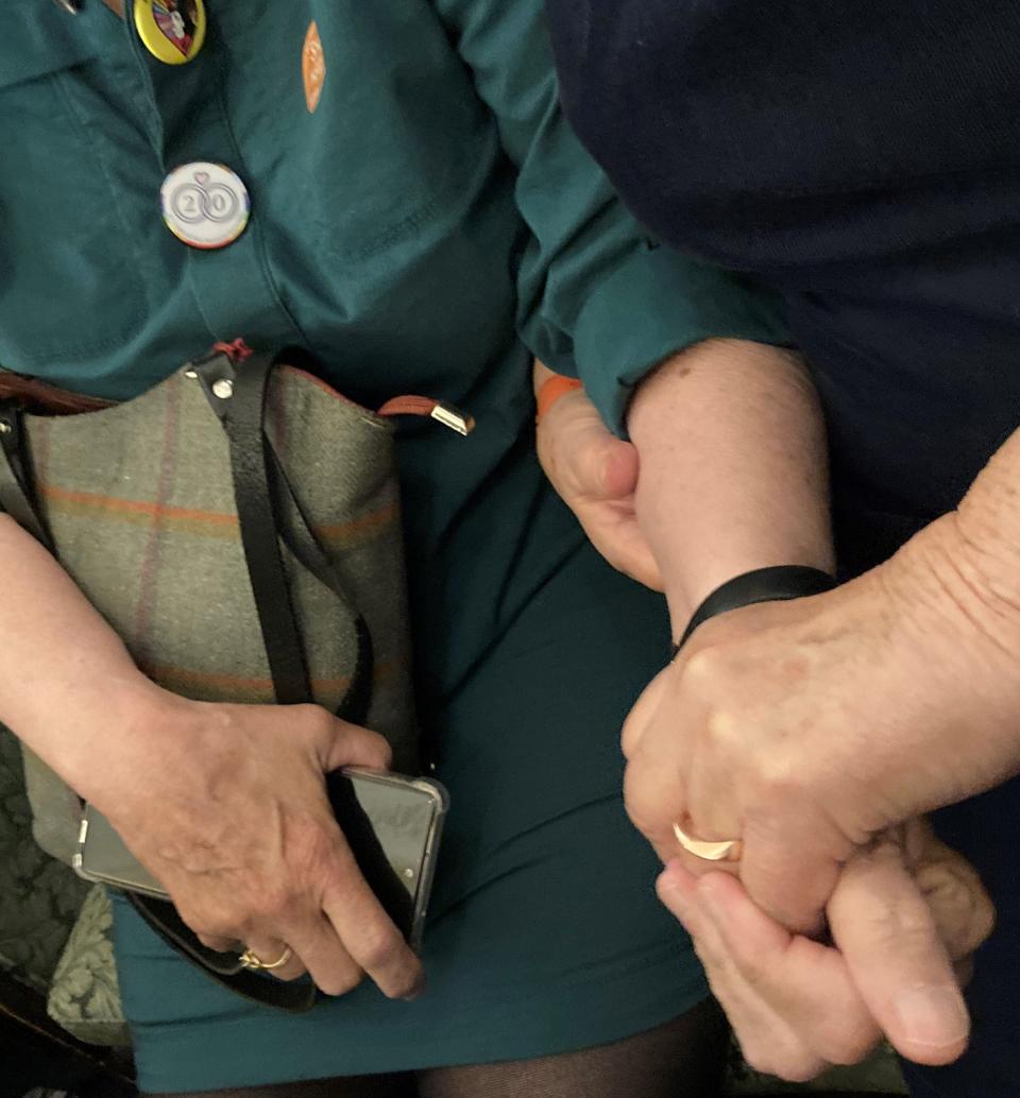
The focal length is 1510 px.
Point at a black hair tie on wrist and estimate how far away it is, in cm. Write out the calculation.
Position in the image: (758, 593)
Edges: (674, 646), (828, 573)
Span in the image = √((828 - 674)² + (646 - 573)²) = 170 px
Real span ≈ 5.8 cm
Distance from the camera = focal length · real span / span in the image = 1510 · 5.8 / 170 = 51.5 cm
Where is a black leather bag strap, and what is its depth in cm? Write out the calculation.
Position in the image: (273, 527)
Edges: (223, 356), (339, 715)
Span in the image = √((339 - 223)² + (715 - 356)²) = 377 px
Real span ≈ 15.1 cm
Distance from the camera = focal length · real span / span in the image = 1510 · 15.1 / 377 = 60.5 cm
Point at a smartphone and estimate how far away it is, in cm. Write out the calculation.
Position in the image: (363, 822)
Edges: (73, 859), (440, 836)
Span in the image = √((440 - 73)² + (859 - 836)²) = 368 px
Real span ≈ 15.3 cm
Distance from the camera = focal length · real span / span in the image = 1510 · 15.3 / 368 = 62.8 cm
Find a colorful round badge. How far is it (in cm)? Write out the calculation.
Position in the image: (204, 204)
Edges: (168, 174), (241, 233)
Span in the image = √((241 - 168)² + (233 - 174)²) = 94 px
Real span ≈ 3.7 cm
Distance from the camera = focal length · real span / span in the image = 1510 · 3.7 / 94 = 59.4 cm
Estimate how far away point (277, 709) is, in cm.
62.3
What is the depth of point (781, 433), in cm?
54.5
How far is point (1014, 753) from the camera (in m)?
0.444
